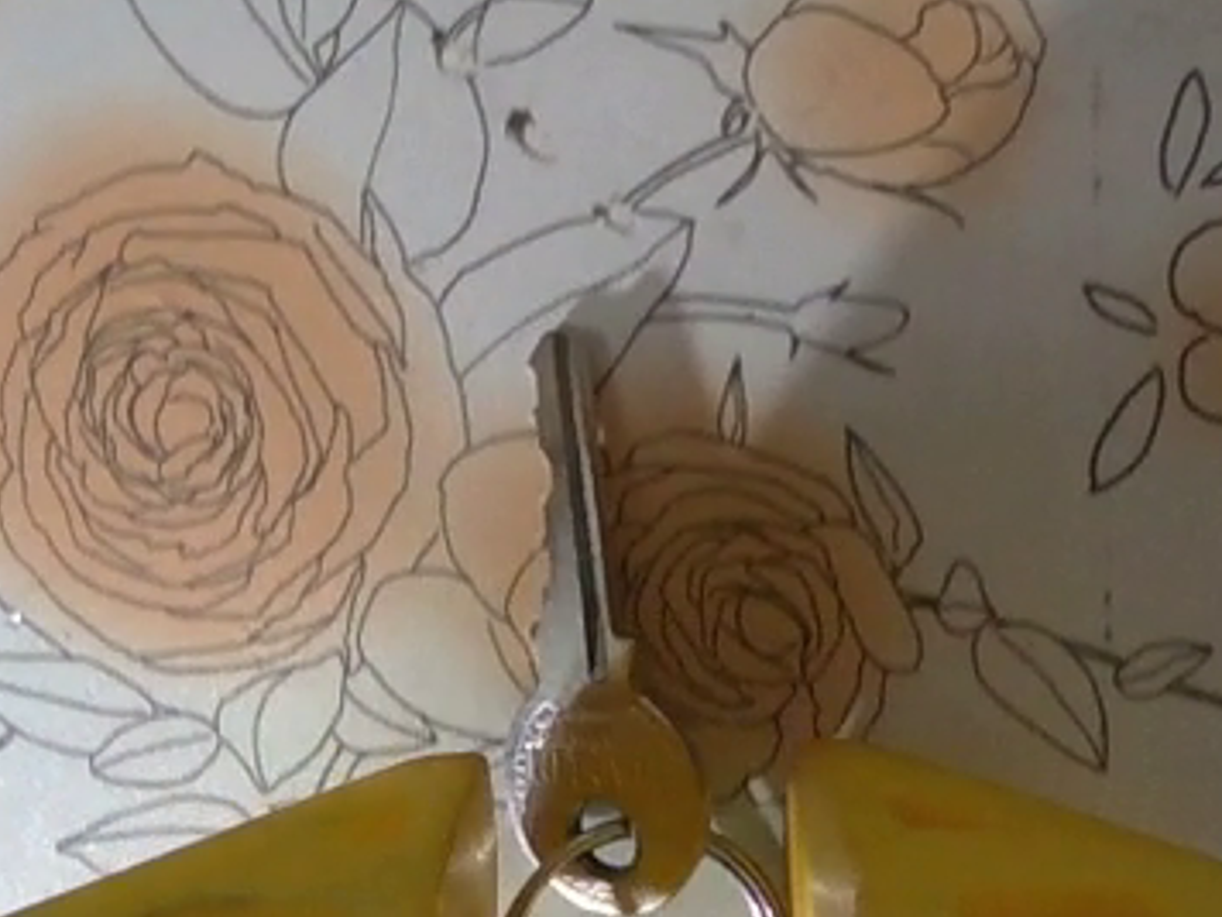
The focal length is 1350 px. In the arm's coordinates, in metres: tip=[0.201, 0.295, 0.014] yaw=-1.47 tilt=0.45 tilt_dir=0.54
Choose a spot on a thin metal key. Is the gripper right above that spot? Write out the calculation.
Thin metal key: at (595, 757)
Where the gripper would land: (648, 822)
Gap right in the picture ≈ -0.002 m
Gap up in the picture ≈ 0.005 m
Picture right, in the arm's axes = (cos(yaw), sin(yaw)) = (cos(-1.47), sin(-1.47)) = (0.101, -0.995)
Picture up, in the arm's axes = (-sin(yaw), cos(yaw)) = (0.995, 0.101)
Move = gap right × picture right + gap up × picture up = -0.002 × (0.101, -0.995) + 0.005 × (0.995, 0.101) = (0.005, 0.002) m
Target = tip + move = (0.201, 0.295) + (0.005, 0.002) = (0.206, 0.297) m
Distance to move = √(0.005² + 0.002²) = 0.005 m
Lined up (within 0.02 m)? 0.005 < 0.02, so yes
